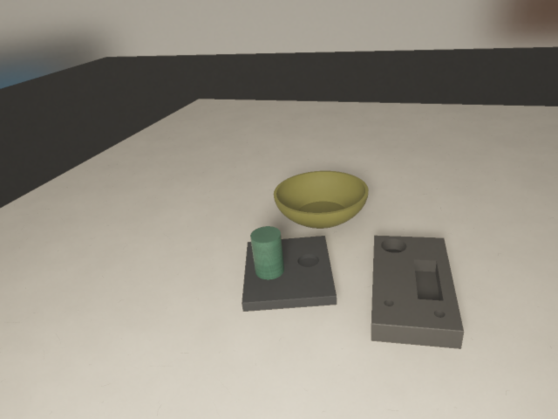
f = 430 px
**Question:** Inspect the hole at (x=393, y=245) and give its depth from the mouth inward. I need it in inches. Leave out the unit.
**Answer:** 0.5

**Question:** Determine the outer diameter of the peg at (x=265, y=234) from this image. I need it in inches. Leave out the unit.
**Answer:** 1.0

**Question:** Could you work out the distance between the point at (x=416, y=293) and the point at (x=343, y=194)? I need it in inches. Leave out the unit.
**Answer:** 7.3

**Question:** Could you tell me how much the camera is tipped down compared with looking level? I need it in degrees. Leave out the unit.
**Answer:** 29

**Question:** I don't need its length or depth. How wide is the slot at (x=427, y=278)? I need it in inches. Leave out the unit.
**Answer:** 0.7

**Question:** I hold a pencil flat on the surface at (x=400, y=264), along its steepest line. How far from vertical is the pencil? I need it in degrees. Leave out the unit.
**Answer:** 90

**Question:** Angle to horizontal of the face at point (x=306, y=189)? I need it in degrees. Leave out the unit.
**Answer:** 51

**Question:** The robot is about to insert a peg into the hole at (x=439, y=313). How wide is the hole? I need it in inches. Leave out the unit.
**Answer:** 0.3

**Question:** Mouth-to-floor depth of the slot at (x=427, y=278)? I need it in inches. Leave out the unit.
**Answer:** 0.5

